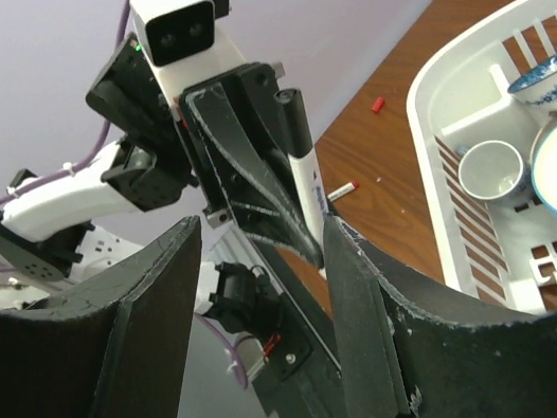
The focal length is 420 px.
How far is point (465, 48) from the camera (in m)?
0.512
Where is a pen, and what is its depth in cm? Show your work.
Pixel: (302, 156)
Edges: (293, 171), (317, 165)
Span in pixels = sqrt((317 - 293)^2 + (171 - 165)^2) = 25 px
Actual span: about 1.2 cm
Depth = focal length * actual span / span in pixels = 420 * 1.2 / 25 = 20.2 cm
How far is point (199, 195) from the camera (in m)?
0.888
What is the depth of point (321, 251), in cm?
21.9
